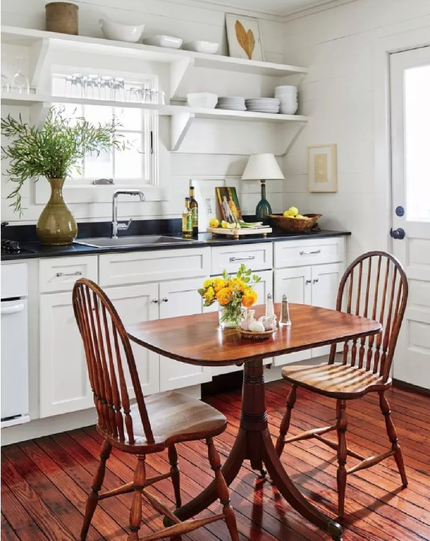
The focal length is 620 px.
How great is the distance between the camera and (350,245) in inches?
171

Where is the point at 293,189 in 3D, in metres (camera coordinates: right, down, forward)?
(0.60, -0.63, 4.77)

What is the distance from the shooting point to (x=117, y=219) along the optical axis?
391 centimetres

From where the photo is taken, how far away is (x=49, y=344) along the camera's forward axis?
3094mm

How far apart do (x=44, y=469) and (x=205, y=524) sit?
111cm

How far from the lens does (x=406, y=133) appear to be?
3.92 m

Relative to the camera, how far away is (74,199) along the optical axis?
3797mm

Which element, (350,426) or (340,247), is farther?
(340,247)

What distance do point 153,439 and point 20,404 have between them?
53.8 inches

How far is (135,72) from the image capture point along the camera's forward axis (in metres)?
3.96

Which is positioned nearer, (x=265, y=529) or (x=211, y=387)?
(x=265, y=529)

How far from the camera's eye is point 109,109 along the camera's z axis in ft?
13.0

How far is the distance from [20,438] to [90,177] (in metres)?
1.66

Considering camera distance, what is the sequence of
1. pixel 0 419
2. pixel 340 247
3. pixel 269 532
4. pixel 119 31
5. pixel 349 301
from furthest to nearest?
pixel 340 247, pixel 119 31, pixel 349 301, pixel 269 532, pixel 0 419

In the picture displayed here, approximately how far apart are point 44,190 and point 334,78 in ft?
7.15

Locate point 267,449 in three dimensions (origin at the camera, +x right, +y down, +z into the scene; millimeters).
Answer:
(196, 669, 2305)

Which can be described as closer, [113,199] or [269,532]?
[269,532]

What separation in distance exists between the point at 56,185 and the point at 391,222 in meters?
2.15

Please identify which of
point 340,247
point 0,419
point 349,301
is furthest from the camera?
point 340,247

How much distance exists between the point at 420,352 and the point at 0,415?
11.7 feet

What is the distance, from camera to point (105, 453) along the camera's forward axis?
82.8 inches

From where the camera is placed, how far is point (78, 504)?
248 centimetres

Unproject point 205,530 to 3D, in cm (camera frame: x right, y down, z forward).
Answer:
(-4, 97, 230)
